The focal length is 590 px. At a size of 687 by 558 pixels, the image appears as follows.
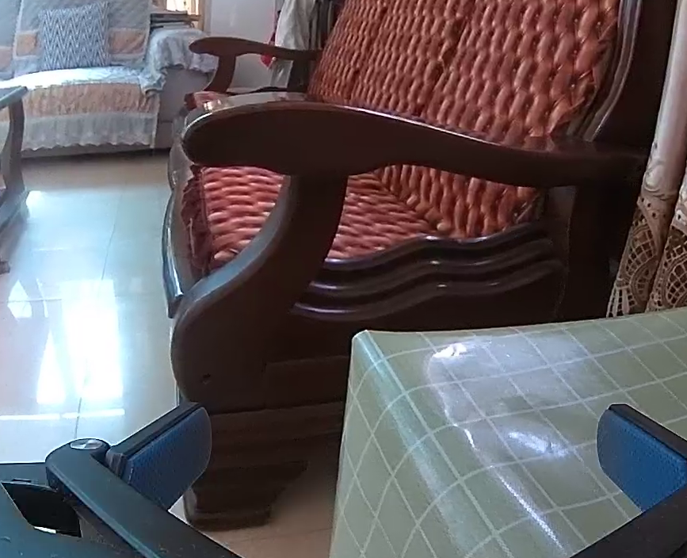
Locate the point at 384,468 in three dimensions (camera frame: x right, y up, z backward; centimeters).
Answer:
(2.2, -10.7, -32.2)

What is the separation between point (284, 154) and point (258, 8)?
2.501 meters

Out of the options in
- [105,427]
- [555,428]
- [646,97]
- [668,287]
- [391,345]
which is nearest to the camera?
[555,428]

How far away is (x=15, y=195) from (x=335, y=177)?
1.486 m

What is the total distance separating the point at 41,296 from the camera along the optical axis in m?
1.329

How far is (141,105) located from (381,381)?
7.669ft

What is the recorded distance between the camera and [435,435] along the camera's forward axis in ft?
0.978

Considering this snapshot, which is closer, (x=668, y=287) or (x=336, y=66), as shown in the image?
(x=668, y=287)

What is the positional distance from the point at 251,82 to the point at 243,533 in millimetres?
1917

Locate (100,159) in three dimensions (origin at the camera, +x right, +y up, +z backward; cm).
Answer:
(-108.3, 51.5, -242.5)

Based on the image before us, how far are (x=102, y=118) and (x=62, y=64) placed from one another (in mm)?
545

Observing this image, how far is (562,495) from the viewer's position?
25.7 cm

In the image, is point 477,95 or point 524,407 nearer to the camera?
point 524,407

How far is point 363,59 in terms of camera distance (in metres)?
1.649

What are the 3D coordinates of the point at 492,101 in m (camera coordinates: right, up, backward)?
(0.249, 0.301, -0.950)

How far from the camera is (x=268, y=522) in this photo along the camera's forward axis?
0.766 metres

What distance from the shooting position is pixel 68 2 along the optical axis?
2528mm

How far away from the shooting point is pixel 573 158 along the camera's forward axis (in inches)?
26.58

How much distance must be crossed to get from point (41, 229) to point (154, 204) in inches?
16.48

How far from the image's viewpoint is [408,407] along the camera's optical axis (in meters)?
0.323

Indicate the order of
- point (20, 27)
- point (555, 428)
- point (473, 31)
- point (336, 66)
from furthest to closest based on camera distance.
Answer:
point (20, 27) > point (336, 66) > point (473, 31) > point (555, 428)

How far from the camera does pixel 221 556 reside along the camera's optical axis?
0.067 m

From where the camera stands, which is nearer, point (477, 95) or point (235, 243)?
point (235, 243)
